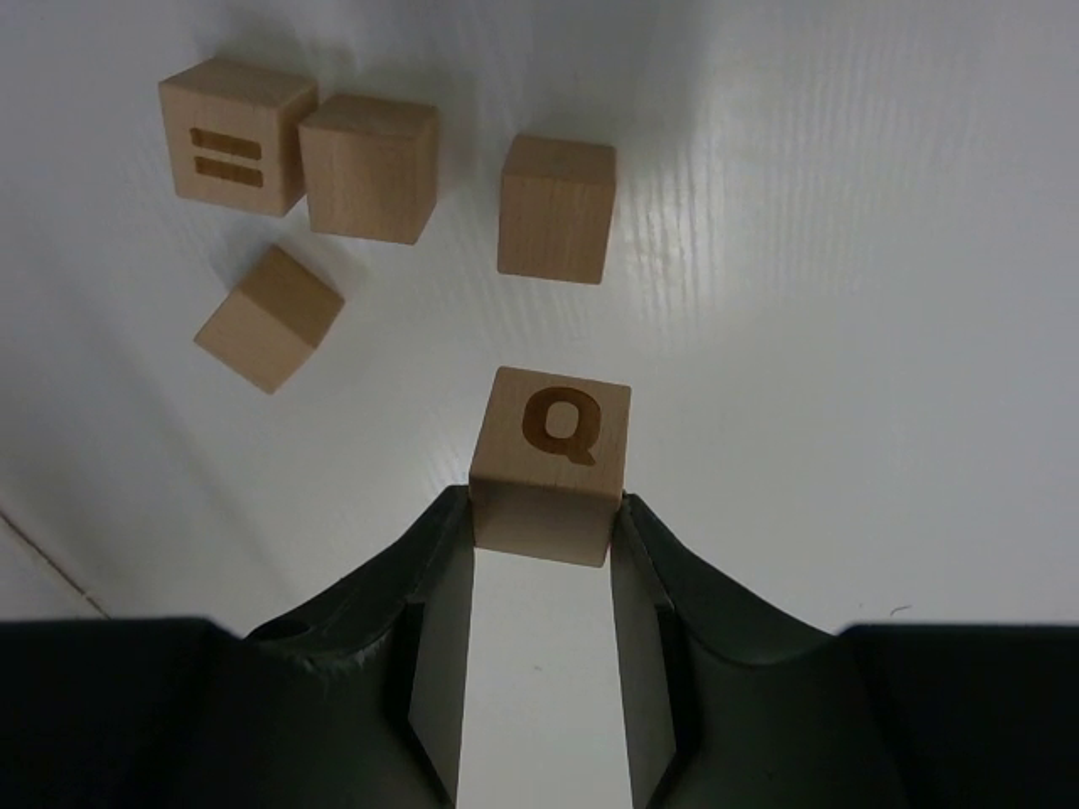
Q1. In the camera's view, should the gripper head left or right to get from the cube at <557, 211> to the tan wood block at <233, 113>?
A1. left

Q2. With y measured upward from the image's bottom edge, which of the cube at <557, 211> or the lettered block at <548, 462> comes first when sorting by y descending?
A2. the cube

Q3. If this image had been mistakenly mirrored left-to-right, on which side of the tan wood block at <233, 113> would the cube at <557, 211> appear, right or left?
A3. left

